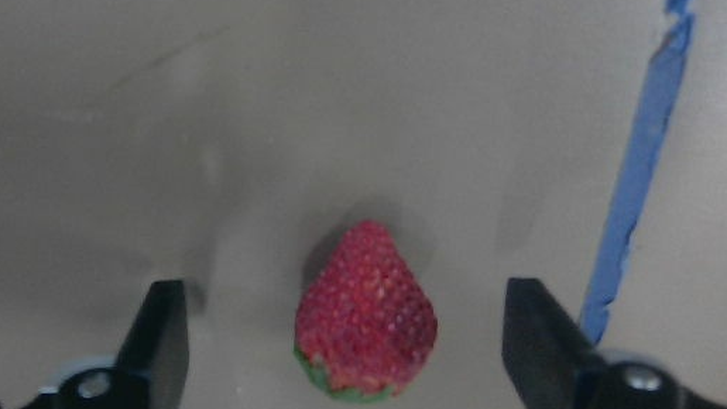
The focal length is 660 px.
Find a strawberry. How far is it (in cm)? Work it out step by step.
Pixel: (366, 320)
Edge pixels: (324, 389), (406, 266)
Apparent size = sqrt((406 - 324)^2 + (389 - 266)^2) = 148 px
Actual size: about 3.2 cm
Distance = focal length * actual size / apparent size = 660 * 3.2 / 148 = 14.3 cm
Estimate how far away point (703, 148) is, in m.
0.164
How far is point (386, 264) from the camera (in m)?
0.144
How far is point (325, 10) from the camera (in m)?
0.125
